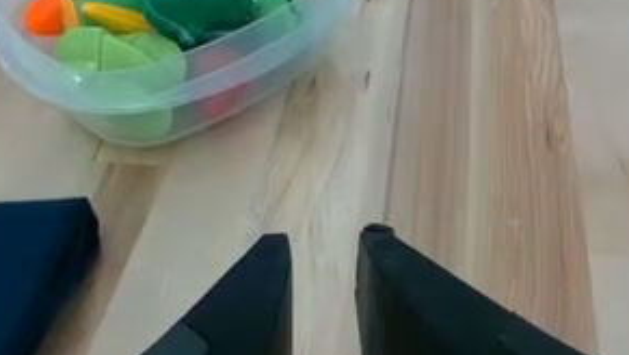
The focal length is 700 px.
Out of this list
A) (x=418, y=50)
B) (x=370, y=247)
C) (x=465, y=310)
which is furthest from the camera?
(x=418, y=50)

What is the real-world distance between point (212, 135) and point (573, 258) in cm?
16.4

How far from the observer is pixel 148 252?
0.283 meters

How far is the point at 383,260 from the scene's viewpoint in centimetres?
9.6

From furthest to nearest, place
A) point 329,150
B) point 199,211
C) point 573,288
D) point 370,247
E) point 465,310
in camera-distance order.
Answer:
point 329,150 → point 199,211 → point 573,288 → point 370,247 → point 465,310

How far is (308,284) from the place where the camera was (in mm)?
269

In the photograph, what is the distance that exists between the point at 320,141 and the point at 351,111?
2.5 centimetres

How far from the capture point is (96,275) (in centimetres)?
27.6

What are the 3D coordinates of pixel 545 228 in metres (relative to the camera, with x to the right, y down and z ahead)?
(0.089, 0.019, 0.282)

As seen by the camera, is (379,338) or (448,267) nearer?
(379,338)

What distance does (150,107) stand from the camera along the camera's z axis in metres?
0.289

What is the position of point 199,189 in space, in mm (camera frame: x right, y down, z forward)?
(-51, 5, 307)

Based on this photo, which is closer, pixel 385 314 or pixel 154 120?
pixel 385 314

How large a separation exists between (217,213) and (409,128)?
9.8 cm

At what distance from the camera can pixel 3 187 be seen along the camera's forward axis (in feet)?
1.030

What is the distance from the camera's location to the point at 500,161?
30.9 cm

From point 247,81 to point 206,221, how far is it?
2.48 inches

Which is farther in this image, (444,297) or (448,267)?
(448,267)

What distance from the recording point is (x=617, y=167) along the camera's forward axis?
303mm

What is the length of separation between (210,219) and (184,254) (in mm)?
20

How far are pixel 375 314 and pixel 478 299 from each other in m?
0.016

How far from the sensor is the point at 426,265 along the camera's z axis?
0.311 ft

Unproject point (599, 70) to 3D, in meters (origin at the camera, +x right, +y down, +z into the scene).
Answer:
(0.137, -0.052, 0.348)
